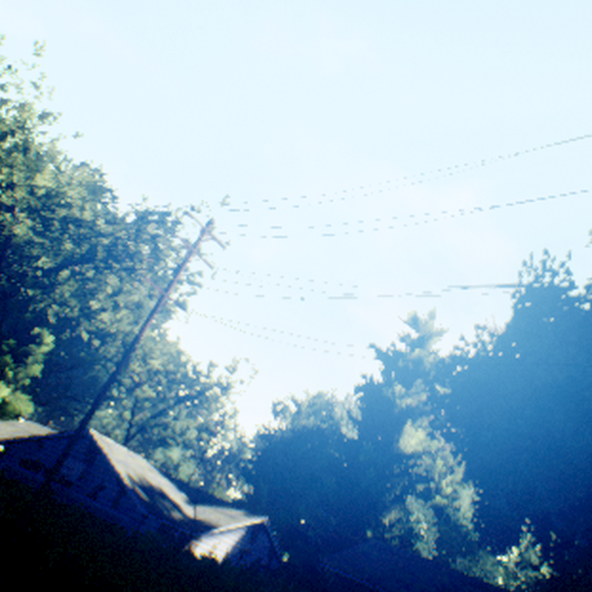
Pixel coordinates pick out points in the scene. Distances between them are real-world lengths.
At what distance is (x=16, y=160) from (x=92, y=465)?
2543 centimetres

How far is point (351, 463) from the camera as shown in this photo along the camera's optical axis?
4753cm

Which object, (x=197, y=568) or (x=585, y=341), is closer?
(x=197, y=568)

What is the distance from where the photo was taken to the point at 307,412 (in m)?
69.4

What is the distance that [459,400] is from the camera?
110ft

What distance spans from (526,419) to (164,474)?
68.7 feet

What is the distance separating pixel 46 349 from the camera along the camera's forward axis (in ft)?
246

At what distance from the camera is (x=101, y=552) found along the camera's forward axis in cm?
1940

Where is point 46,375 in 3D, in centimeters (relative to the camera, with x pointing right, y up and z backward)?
(-2966, -898, -8250)

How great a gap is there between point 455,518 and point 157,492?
48795 millimetres

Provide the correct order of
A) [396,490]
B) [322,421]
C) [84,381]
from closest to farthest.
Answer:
1. [396,490]
2. [322,421]
3. [84,381]

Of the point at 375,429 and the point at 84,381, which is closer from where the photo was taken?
the point at 375,429

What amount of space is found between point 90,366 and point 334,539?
48238mm

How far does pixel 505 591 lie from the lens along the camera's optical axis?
31736 mm

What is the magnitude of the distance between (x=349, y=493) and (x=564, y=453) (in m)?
18.2

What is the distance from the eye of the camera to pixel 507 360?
35.1m

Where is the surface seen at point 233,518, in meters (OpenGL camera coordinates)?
(-3.13, -12.21, -37.57)

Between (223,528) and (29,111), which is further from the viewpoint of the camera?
(29,111)

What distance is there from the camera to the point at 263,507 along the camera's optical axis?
7451 centimetres

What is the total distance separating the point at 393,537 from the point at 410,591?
15.0m

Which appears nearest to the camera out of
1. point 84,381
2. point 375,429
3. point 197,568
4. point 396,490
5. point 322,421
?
point 197,568

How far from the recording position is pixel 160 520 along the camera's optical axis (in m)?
32.4

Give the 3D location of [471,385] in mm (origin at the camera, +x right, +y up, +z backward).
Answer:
(10110, -4954, -34583)
